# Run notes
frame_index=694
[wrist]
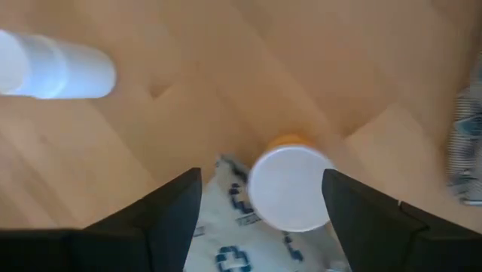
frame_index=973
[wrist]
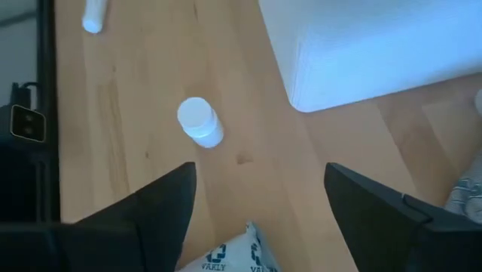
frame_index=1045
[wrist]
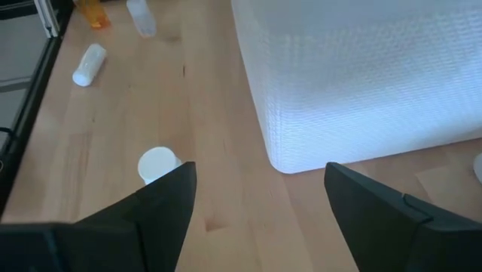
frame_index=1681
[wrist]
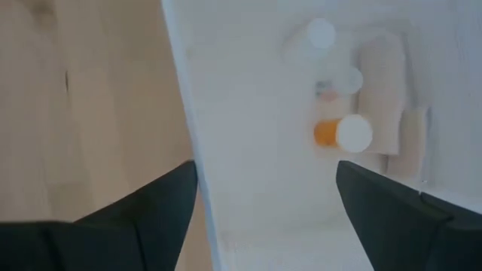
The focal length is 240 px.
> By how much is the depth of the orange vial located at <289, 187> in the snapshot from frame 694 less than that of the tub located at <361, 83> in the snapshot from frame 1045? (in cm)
3.4 centimeters
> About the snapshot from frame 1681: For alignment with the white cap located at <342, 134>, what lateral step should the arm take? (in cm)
11.1 centimeters right
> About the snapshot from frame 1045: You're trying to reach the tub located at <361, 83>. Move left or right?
right
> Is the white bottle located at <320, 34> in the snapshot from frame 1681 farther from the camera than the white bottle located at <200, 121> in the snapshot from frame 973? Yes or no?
yes
